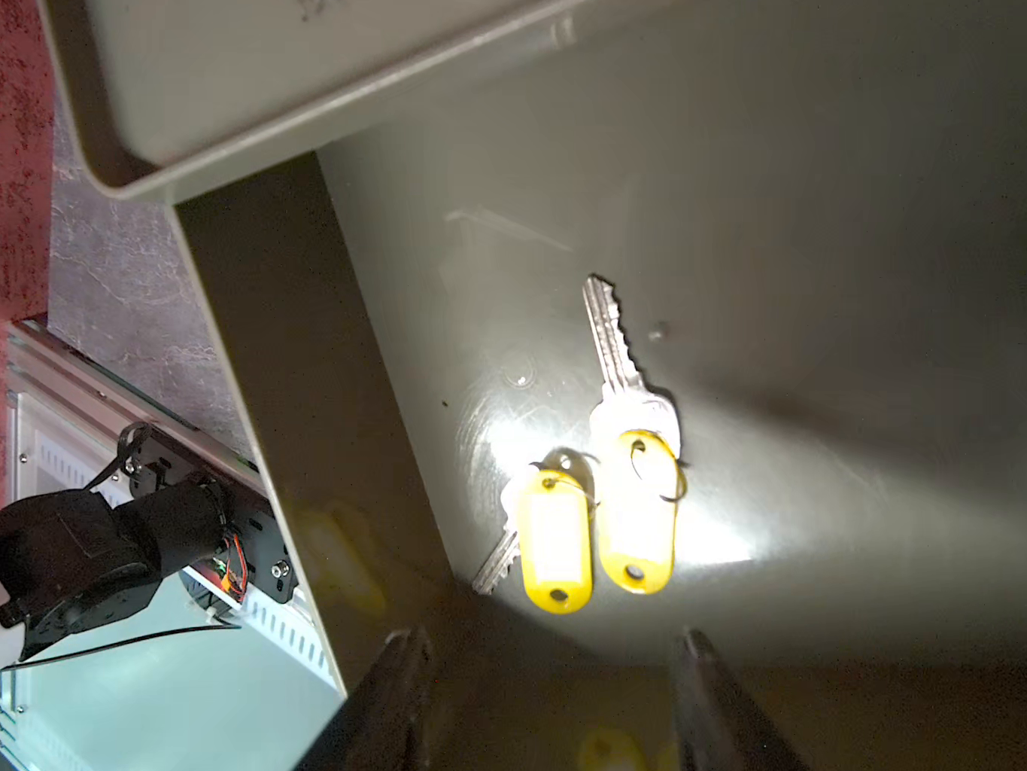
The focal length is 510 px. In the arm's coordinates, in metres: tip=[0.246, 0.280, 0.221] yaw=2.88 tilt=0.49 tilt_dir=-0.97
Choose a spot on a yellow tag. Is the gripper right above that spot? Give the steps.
Yellow tag: at (552, 514)
Spot straight below the gripper: (623, 525)
Offset right in the image ≈ -0.022 m
Offset up in the image ≈ 0.000 m
Image right, in the arm's axes = (cos(yaw), sin(yaw)) = (cos(2.88), sin(2.88)) = (-0.966, 0.259)
Image up, in the arm's axes = (-sin(yaw), cos(yaw)) = (-0.259, -0.966)
Move = offset right * image right + offset up * image up = -0.022 * (-0.966, 0.259) + 0.000 * (-0.259, -0.966) = (0.021, -0.006) m
Goal = tip + move = (0.246, 0.280) + (0.021, -0.006) = (0.267, 0.274) m
Length of the move = sqrt(0.021^2 + (-0.006)^2) = 0.022 m
Lined up (within 0.02 m)? 0.022 >= 0.02, so no
